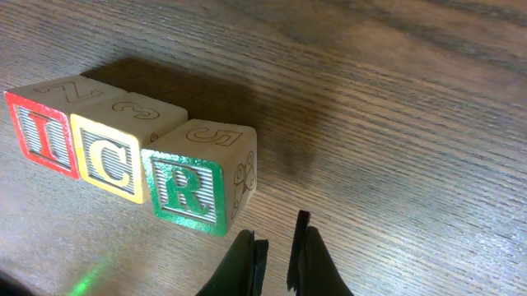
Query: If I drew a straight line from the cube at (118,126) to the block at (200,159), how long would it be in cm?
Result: 3.3
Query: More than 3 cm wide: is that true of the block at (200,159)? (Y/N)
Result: Y
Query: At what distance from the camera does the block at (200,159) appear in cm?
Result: 8.1
